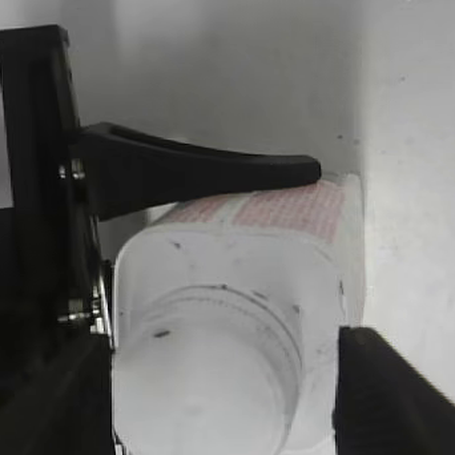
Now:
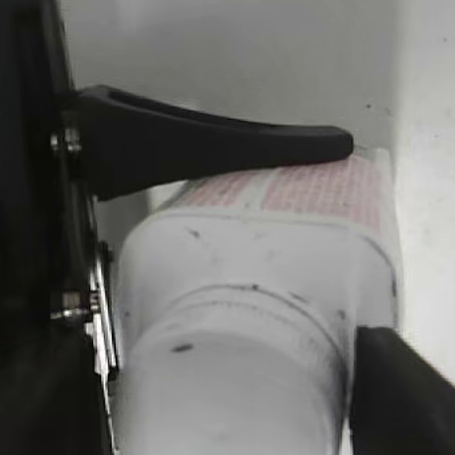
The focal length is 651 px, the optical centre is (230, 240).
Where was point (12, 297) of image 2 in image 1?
[26, 302]
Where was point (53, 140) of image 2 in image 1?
[61, 169]
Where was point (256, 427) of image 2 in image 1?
[221, 398]
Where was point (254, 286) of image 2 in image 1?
[223, 286]
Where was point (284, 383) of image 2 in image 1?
[242, 361]
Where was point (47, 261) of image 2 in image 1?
[55, 273]
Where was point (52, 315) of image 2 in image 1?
[59, 319]
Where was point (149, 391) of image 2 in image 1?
[135, 370]
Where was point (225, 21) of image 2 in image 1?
[212, 65]
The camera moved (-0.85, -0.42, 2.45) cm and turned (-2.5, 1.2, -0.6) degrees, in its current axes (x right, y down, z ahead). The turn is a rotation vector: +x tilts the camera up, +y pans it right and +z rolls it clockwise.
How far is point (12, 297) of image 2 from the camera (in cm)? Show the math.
Same point in image 1: (26, 302)
Lens distortion: small
Corrected for the turn = (26, 302) rotated by (2.5, -1.2, 0.6) degrees = (11, 272)
Disparity in y = 272 - 297 = -25 px
Pixels from centre = 272 - 240 = 32 px
Depth = (focal length * move down - pixels from centre * move ahead) / disparity = (651 * (-0.42) - 32 * 2.45) / (-25) = (-273.42 - 78.4) / (-25) = -351.82 / (-25) = 14.1 cm
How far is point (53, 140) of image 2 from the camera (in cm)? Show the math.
Same point in image 1: (61, 169)
Lens distortion: small
Corrected for the turn = (61, 169) rotated by (2.5, -1.2, 0.6) degrees = (46, 138)
Disparity in x = 46 - 53 = -7 px, too small to triangulate
Depth by eye ≈ 15.6 cm
